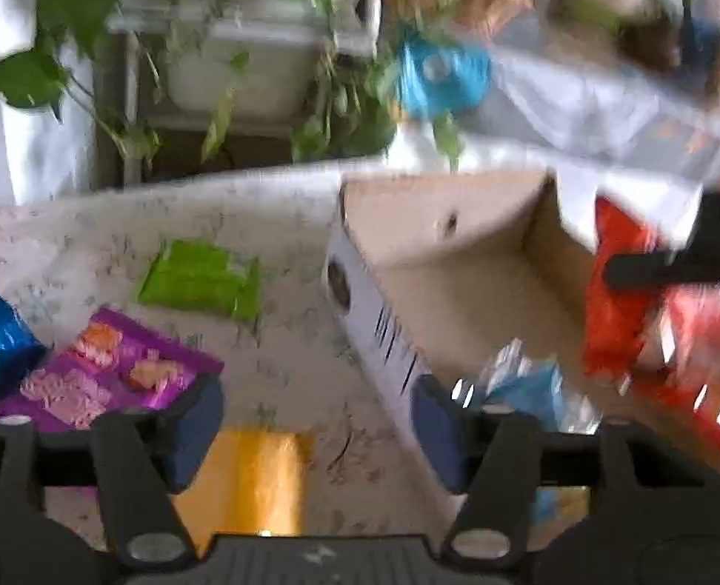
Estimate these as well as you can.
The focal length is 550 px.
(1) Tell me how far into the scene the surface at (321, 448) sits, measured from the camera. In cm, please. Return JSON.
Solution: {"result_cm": 29.6}
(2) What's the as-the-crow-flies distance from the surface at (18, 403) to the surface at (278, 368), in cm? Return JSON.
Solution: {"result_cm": 15.6}
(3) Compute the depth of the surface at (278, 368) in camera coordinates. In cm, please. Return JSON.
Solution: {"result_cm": 33.3}
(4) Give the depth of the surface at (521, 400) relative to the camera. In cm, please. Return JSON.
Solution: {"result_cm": 27.5}
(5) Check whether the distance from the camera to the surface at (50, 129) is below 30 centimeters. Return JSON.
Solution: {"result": false}
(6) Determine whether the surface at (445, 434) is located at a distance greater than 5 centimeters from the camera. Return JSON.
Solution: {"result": true}
